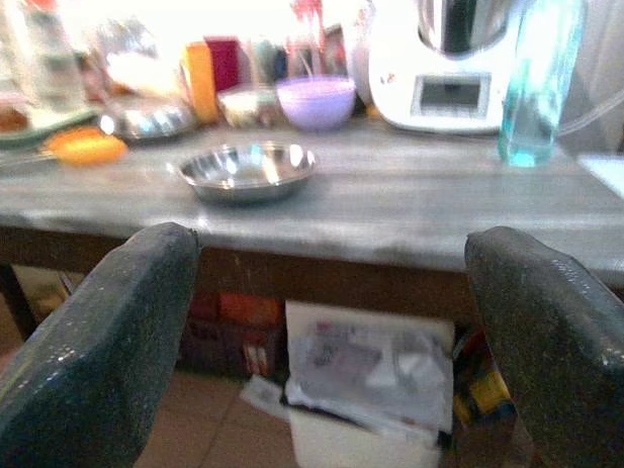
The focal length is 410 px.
Question: I'm trying to figure out if the surface at <535, 284> or the surface at <284, 257> is closer to the camera. Which?
(A) the surface at <535, 284>
(B) the surface at <284, 257>
Answer: A

Question: Does the surface at <275, 387> or the surface at <204, 455> sit farther from the camera?
(A) the surface at <204, 455>
(B) the surface at <275, 387>
Answer: B

Question: Distance of the surface at <405, 248> from the lens?
(A) 24.6 cm
(B) 34.7 cm
(C) 48.9 cm
(D) 69.0 cm
Answer: B

Question: If I'm looking through this camera, how far away is the surface at <226, 151>?
(A) 51.3 cm
(B) 112.8 cm
Answer: A

